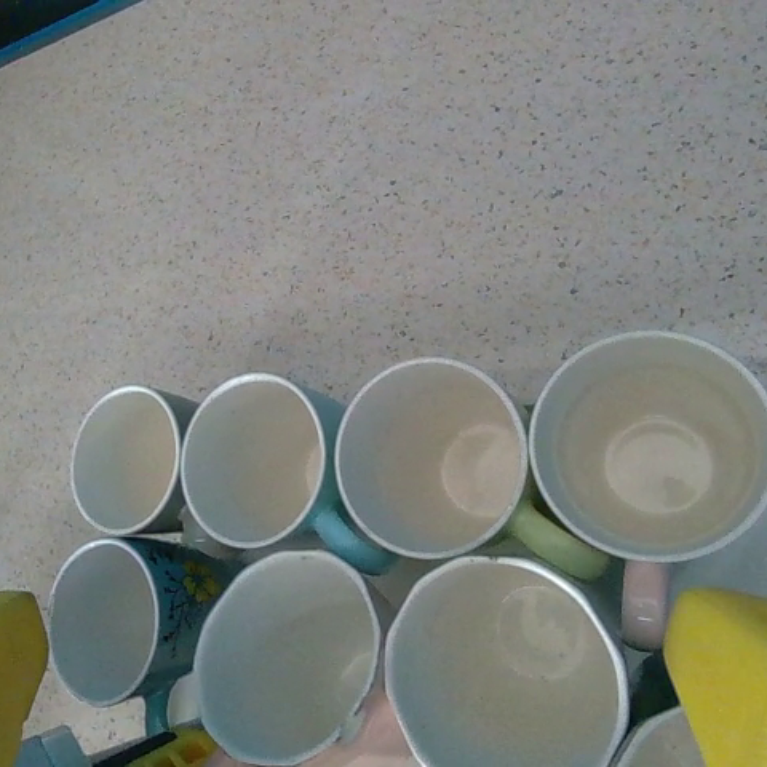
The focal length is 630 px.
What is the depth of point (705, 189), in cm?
32.3
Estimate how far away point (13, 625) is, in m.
0.086
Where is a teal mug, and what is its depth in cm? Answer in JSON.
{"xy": [135, 600], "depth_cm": 34.1}
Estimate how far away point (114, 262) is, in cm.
53.3
